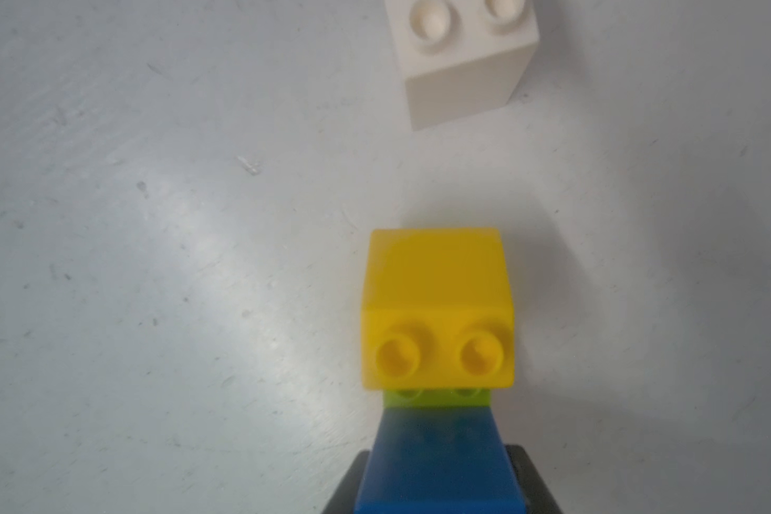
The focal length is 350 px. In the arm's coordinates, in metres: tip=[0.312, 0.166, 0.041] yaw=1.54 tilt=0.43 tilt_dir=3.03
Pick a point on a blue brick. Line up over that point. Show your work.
Blue brick: at (438, 482)
Going straight down, the gripper lands at: (419, 457)
Offset right in the image ≈ 0.002 m
Offset up in the image ≈ 0.009 m, after correcting for the viewing angle (in raw pixels, the point is below the landing spot)
Image right, in the arm's axes = (cos(yaw), sin(yaw)) = (cos(1.54), sin(1.54)) = (0.031, 1.000)
Image up, in the arm's axes = (-sin(yaw), cos(yaw)) = (-1.000, 0.031)
Move = offset right × image right + offset up × image up = 0.002 × (0.031, 1.000) + 0.009 × (-1.000, 0.031) = (-0.009, 0.002) m
Goal = tip + move = (0.312, 0.166) + (-0.009, 0.002) = (0.303, 0.168) m
Length of the move = √((-0.009)² + 0.002²) = 0.009 m
Lined up to begin with (within 0.02 m)? 0.009 < 0.02, so yes
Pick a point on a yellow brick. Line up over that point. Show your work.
Yellow brick: at (436, 308)
Going straight down, the gripper lands at: (419, 457)
Offset right in the image ≈ 0.003 m
Offset up in the image ≈ 0.039 m
Image right, in the arm's axes = (cos(yaw), sin(yaw)) = (cos(1.54), sin(1.54)) = (0.031, 1.000)
Image up, in the arm's axes = (-sin(yaw), cos(yaw)) = (-1.000, 0.031)
Move = offset right × image right + offset up × image up = 0.003 × (0.031, 1.000) + 0.039 × (-1.000, 0.031) = (-0.039, 0.004) m
Goal = tip + move = (0.312, 0.166) + (-0.039, 0.004) = (0.273, 0.170) m
Length of the move = √((-0.039)² + 0.004²) = 0.039 m
Lined up to begin with (within 0.02 m)? 0.039 ≥ 0.02, so no
